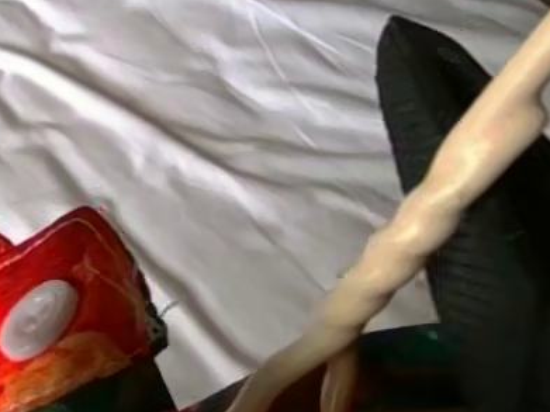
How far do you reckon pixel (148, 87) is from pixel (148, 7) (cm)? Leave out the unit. 7.3
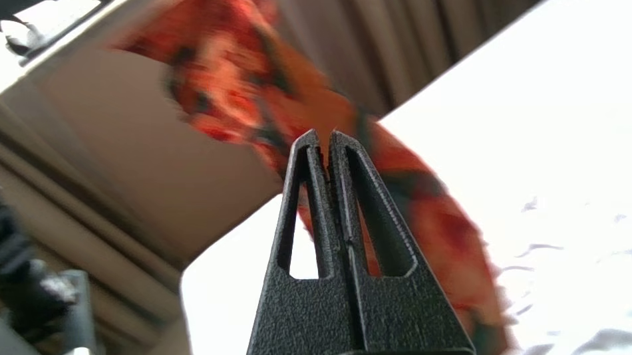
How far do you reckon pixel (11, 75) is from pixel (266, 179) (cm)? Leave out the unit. 105.9
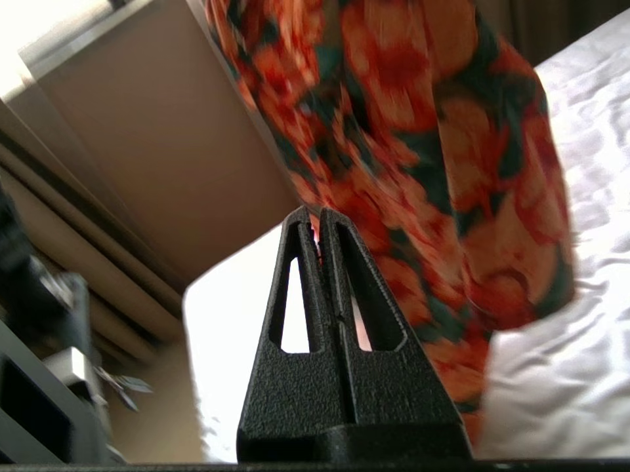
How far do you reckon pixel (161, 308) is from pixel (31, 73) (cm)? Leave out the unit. 96.3
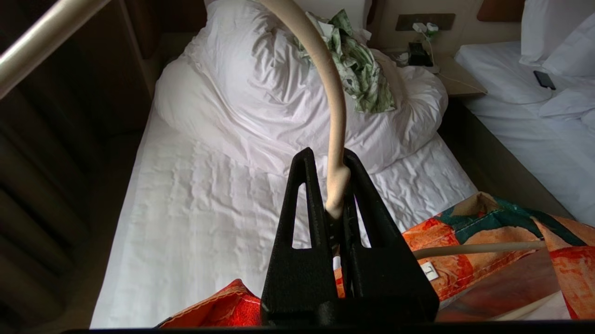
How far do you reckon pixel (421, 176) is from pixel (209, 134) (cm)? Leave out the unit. 77.0
